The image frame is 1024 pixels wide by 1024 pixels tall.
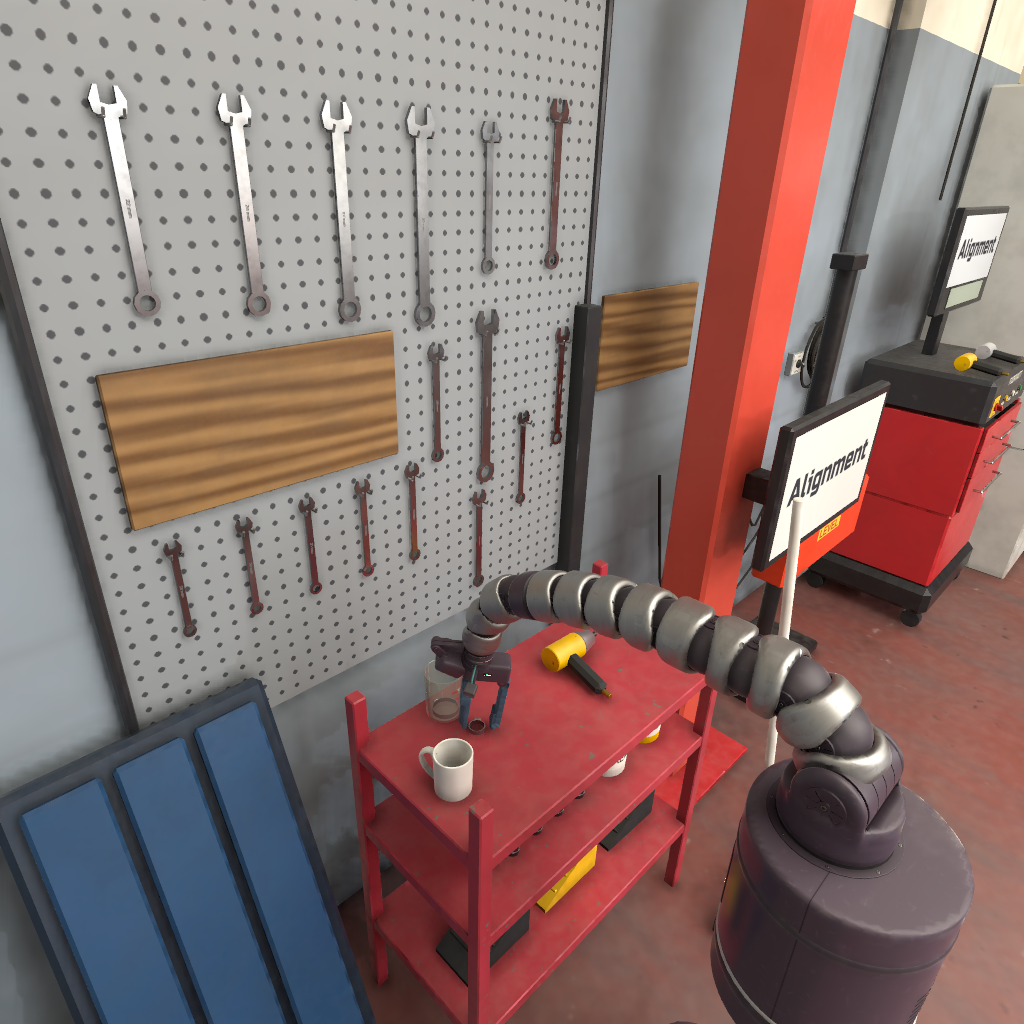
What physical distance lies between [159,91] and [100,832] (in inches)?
49.42

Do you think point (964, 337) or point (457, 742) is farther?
point (964, 337)

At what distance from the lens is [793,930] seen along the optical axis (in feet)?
2.967

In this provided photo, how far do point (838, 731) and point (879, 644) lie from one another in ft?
9.095

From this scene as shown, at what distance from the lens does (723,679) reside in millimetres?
986

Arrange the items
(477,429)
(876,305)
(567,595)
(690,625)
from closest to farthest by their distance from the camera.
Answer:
1. (690,625)
2. (567,595)
3. (477,429)
4. (876,305)

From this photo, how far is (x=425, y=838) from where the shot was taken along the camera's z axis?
156.6 centimetres

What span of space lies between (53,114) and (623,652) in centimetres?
156.4

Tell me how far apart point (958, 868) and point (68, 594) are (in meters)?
1.442

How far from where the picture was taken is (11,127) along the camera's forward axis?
94.6 cm

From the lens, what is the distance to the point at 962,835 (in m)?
2.353

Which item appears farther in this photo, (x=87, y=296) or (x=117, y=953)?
(x=117, y=953)

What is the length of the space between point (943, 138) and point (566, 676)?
3.162 m

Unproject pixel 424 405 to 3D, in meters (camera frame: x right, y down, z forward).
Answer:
(-0.205, -0.249, 1.628)

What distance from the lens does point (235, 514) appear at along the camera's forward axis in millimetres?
1377

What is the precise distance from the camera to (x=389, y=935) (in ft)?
5.605

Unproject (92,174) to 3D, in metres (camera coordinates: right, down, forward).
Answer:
(-0.620, -0.499, 1.027)

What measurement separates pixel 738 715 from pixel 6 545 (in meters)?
2.568

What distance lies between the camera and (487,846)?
1.235m

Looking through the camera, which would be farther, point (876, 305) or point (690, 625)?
point (876, 305)

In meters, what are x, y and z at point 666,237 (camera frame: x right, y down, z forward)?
(0.469, -0.833, 2.111)

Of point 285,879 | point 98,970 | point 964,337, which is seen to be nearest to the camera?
point 98,970

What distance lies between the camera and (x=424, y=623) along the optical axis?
1.886 metres
